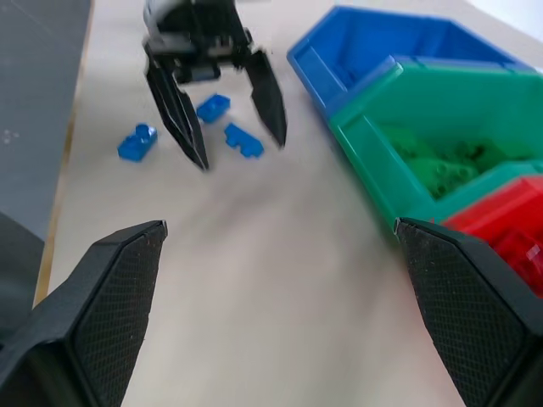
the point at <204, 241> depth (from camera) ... 20.3 cm
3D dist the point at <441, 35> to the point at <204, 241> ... 33.0 cm
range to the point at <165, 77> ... 21.1 cm
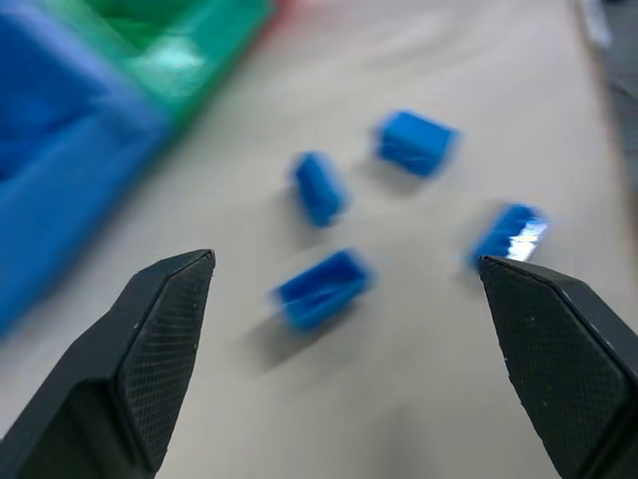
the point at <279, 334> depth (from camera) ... 13.9 cm
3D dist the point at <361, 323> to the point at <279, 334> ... 2.9 cm
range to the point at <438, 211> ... 16.8 cm
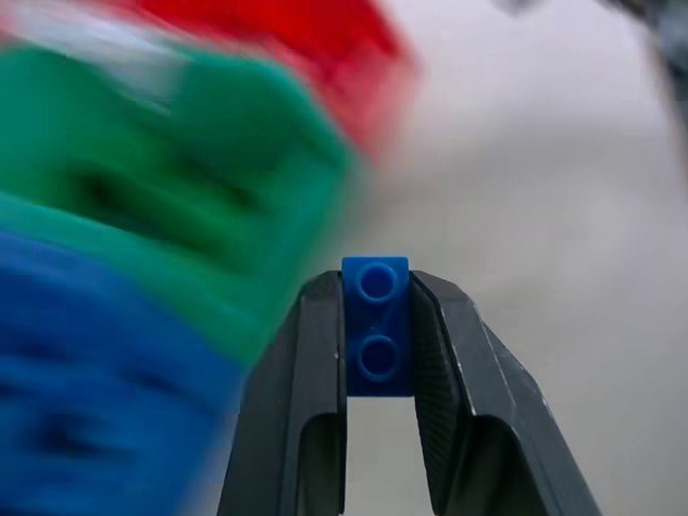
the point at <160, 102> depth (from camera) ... 22.8 cm
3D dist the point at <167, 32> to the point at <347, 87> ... 10.1 cm
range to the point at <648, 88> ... 31.1 cm
